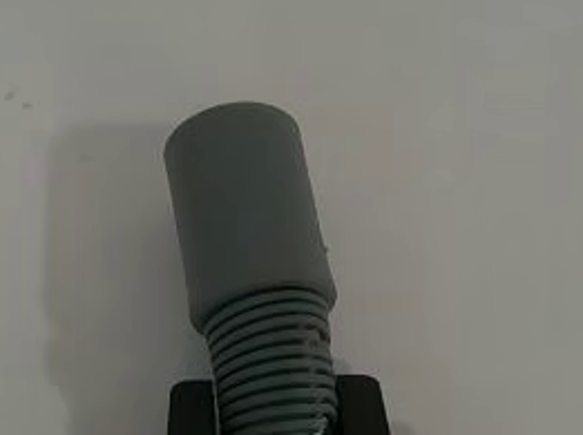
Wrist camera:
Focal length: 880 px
**How much is the distance from point column 488, row 331 to point column 519, row 335, in meters?**
About 0.006 meters

**What distance separates point column 519, row 335 from the camera, in meters?**
About 0.177 meters

**How far into the scene is point column 322, row 163, counting from the camera, in meters?**
About 0.191 meters

**Tell me the distance from the camera to point column 52, row 114. Measure in meters.**
About 0.191 meters

**I want to know how far point column 108, row 264 is from the camera. Measure in meters.**
About 0.176 meters

**How far do you reckon point column 231, row 119 is from point column 52, row 114, in meters?**
About 0.044 meters

**Give me the depth of point column 231, row 119. Measure in meters.**
About 0.174 meters

**Between point column 12, row 172 and point column 322, row 163, what's the distance, in meters?**
About 0.066 meters

